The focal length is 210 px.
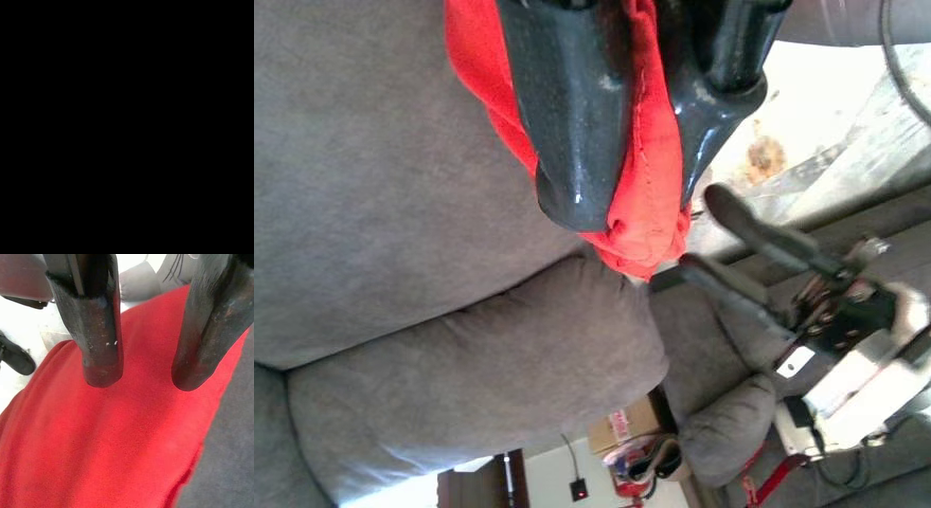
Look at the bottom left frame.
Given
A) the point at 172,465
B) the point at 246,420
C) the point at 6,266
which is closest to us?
the point at 172,465

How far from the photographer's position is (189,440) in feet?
0.351

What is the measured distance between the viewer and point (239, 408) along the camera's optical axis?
13.80 inches

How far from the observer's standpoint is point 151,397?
4.51 inches

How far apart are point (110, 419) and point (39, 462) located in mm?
62

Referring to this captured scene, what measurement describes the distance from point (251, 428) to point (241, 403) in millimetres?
53

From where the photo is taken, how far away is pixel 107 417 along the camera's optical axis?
0.122 m

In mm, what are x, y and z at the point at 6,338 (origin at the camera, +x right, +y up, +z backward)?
(-372, 131, -649)

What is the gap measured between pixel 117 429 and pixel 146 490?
0.034 m

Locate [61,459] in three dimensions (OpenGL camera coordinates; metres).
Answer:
(-0.041, -0.049, -0.130)

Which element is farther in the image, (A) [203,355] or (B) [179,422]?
(B) [179,422]

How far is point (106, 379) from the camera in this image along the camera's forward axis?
8.9 centimetres

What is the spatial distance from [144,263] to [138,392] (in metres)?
0.627

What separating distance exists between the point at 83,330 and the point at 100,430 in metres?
0.074

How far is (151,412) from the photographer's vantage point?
4.38 inches

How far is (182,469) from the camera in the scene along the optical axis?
0.343 feet

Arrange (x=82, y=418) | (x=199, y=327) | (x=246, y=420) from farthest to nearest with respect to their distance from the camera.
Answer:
(x=246, y=420)
(x=82, y=418)
(x=199, y=327)

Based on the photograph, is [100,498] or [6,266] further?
[6,266]

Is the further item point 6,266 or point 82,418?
point 6,266

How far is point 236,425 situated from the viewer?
14.03 inches

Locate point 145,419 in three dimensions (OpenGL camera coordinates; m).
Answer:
(0.010, -0.020, -0.111)

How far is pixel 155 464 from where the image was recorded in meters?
0.102

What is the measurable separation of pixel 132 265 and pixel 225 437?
0.542 m
